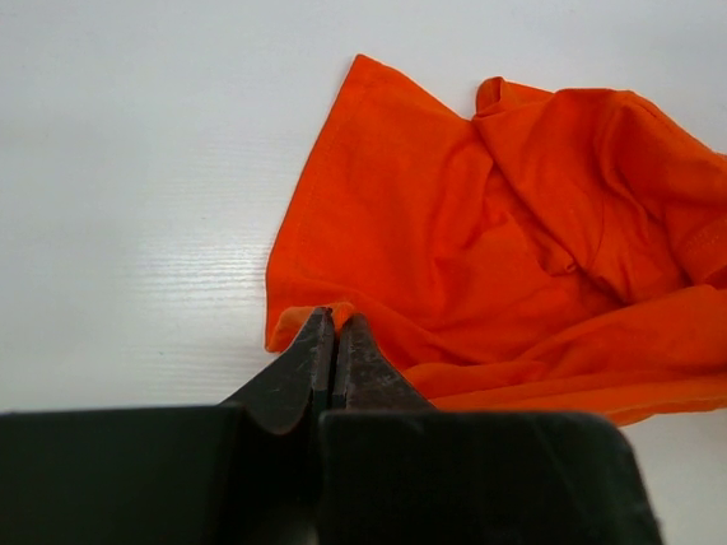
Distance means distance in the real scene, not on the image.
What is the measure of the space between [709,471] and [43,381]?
17.16 inches

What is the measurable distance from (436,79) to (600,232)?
15.6cm

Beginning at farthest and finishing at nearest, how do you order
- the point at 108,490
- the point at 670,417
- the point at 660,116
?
the point at 670,417 > the point at 660,116 > the point at 108,490

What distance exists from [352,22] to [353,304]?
0.20 metres

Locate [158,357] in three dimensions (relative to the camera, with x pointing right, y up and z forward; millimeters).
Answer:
(-129, -53, 313)

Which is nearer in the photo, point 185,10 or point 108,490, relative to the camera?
point 108,490

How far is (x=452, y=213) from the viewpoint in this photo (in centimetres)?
33.2

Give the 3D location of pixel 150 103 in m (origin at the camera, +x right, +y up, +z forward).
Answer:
(-0.144, 0.115, 0.335)

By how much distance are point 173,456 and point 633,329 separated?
0.994ft

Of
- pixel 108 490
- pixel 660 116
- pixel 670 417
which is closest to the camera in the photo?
pixel 108 490

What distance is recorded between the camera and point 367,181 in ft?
1.09

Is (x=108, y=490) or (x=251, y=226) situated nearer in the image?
(x=108, y=490)

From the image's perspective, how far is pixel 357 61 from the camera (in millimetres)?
347

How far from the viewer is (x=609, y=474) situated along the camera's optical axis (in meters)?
0.03

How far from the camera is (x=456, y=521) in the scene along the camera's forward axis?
0.100ft

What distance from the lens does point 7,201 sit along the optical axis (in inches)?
12.51

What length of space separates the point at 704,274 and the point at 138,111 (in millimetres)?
381

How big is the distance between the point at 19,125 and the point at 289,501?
36.7 centimetres

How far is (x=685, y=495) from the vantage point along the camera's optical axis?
0.33m

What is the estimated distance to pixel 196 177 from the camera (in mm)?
331

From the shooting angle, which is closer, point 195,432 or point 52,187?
point 195,432

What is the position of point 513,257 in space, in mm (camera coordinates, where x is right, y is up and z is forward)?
(97, 10, 323)

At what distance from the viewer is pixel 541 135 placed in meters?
0.33
